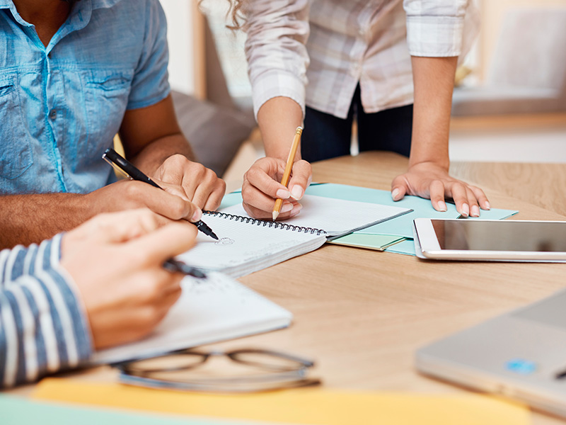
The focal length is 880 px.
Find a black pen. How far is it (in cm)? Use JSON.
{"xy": [141, 176], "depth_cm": 88.9}
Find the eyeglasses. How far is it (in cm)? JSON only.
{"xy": [223, 376], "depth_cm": 62.2}
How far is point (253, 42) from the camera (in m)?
1.188
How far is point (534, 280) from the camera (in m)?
0.768
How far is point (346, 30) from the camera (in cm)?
127.2
